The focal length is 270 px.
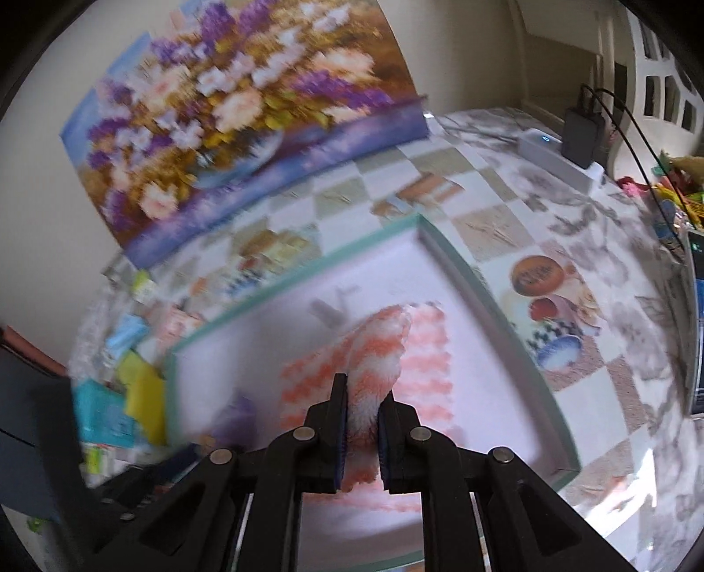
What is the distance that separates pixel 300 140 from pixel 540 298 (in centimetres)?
34.8

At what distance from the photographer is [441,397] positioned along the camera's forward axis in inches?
6.17

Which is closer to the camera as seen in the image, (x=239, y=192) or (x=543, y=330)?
(x=543, y=330)

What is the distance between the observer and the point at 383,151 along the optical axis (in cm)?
33.3

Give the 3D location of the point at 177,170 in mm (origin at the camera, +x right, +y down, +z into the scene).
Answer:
(-279, -217, 313)

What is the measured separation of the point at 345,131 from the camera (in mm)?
316

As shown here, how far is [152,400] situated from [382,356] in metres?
0.264

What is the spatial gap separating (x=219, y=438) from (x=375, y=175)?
321mm

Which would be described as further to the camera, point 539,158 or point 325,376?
point 539,158

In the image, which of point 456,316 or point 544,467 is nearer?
point 544,467

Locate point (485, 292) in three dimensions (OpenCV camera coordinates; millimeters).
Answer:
(88, -12, 169)

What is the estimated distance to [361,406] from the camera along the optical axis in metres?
0.097

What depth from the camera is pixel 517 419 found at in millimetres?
145

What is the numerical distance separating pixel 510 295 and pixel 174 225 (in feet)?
1.611

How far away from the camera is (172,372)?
230 mm

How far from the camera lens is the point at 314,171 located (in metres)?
0.351

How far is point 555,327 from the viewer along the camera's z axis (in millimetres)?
164

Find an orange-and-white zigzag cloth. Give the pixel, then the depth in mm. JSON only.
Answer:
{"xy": [379, 352], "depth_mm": 108}
